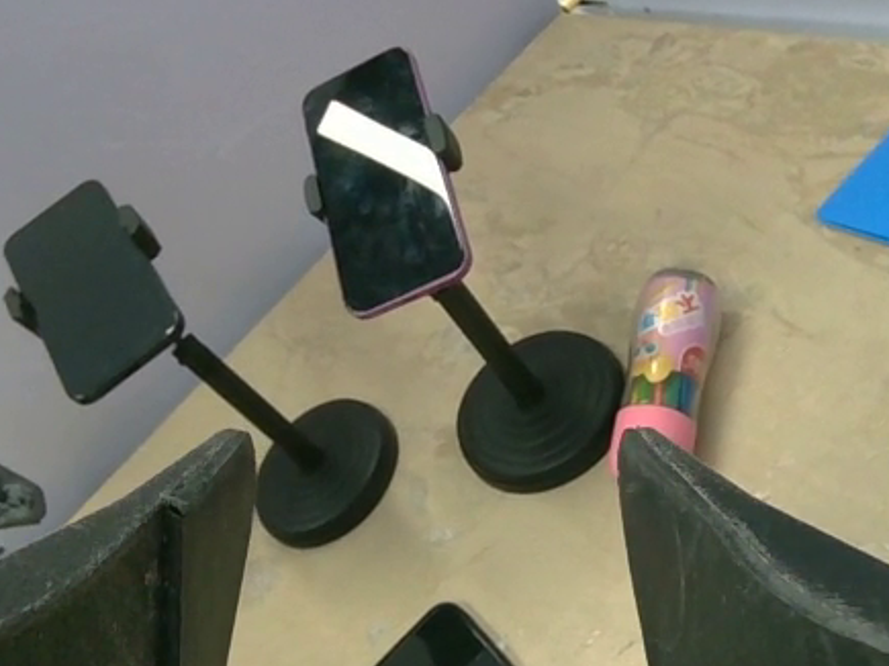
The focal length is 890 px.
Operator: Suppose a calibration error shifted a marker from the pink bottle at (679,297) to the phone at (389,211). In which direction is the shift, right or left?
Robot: left
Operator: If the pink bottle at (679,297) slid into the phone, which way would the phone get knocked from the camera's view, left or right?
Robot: left
